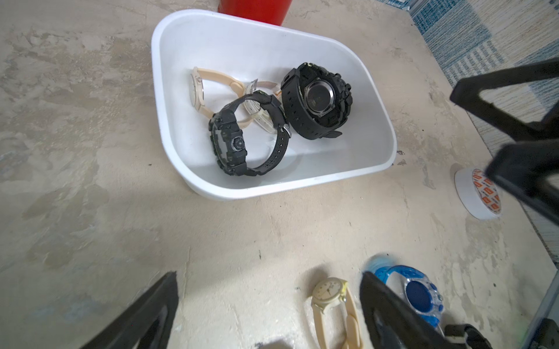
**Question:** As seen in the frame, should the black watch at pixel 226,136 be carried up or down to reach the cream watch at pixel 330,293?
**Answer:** down

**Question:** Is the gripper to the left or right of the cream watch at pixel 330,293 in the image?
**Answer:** left

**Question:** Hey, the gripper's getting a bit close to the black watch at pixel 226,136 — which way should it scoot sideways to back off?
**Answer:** right

